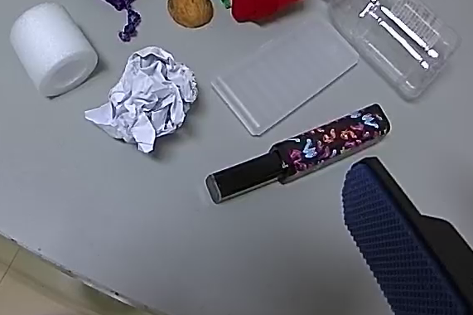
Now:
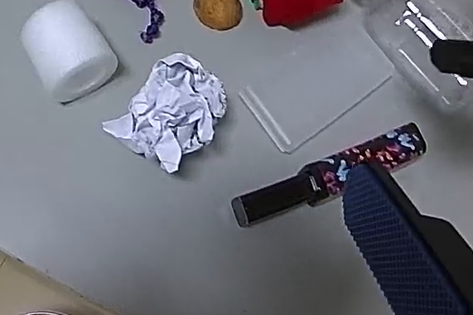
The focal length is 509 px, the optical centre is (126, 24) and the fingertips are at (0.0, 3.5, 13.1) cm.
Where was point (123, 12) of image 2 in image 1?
[102, 14]
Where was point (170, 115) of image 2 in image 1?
[144, 101]
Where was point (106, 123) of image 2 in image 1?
[88, 112]
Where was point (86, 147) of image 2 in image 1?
[70, 137]
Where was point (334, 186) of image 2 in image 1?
[300, 163]
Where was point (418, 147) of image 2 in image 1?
[382, 126]
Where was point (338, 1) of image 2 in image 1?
out of view
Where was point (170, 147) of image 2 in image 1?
[145, 129]
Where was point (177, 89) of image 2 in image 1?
[150, 77]
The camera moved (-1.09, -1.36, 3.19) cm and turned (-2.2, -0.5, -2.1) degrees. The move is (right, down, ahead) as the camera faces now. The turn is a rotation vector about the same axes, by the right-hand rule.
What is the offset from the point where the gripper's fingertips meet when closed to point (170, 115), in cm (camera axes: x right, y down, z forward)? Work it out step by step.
In image 1: (144, 101)
Lens distortion: small
Corrected for the turn = (144, 101) rotated by (2.2, 0.5, 2.1) degrees = (146, 82)
Disparity in y = 82 - 115 = -33 px
Pixels from centre = 82 - 24 = 58 px
Depth = (focal length * move down - pixels from centre * move ahead) / disparity = (509 * (-1.36) - 58 * 3.19) / (-33) = (-692.24 - 185.02) / (-33) = -877.26 / (-33) = 26.6 cm
Right of the camera = (x - centre x) * depth / focal length = (170 - 126) * 26.6 / 509 = 2.3 cm
Down from the camera = (y - centre y) * depth / focal length = (115 - 24) * 26.6 / 509 = 4.8 cm
From the fingertips = (right, down, depth) - fingertips = (2.3, 4.8, 26.6) - (0.0, 3.5, 13.1) = (2.3, 1.3, 13.5) cm
If I closed now, would that point be between the fingertips? no
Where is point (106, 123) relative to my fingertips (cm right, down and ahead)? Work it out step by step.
In image 1: (88, 112)
Lens distortion: small
Corrected for the turn = (88, 112) rotated by (2.2, 0.5, 2.1) degrees = (90, 91)
Disparity in y = 91 - 123 = -32 px
Pixels from centre = 91 - 24 = 67 px
Depth = (focal length * move down - pixels from centre * move ahead) / disparity = (509 * (-1.36) - 67 * 3.19) / (-32) = (-692.24 - 213.73) / (-32) = -905.97 / (-32) = 28.3 cm
Right of the camera = (x - centre x) * depth / focal length = (106 - 126) * 28.3 / 509 = -1.1 cm
Down from the camera = (y - centre y) * depth / focal length = (123 - 24) * 28.3 / 509 = 5.5 cm
From the fingertips = (right, down, depth) - fingertips = (-1.1, 5.5, 28.3) - (0.0, 3.5, 13.1) = (-1.1, 2.0, 15.2) cm
If I closed now, would that point be between the fingertips? no
